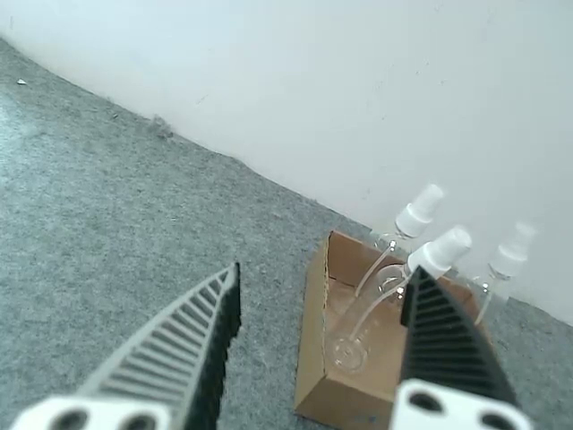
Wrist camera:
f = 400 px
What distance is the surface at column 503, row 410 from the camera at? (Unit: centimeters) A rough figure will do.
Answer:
About 7 cm from the camera.
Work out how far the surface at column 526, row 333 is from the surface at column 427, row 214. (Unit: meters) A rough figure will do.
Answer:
My estimate is 0.28 m.
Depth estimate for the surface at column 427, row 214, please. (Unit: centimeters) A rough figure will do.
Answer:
Roughly 30 cm.
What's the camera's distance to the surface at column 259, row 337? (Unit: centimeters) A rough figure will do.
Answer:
Approximately 32 cm.
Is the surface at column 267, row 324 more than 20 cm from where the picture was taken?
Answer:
yes
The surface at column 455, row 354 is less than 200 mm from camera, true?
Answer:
yes
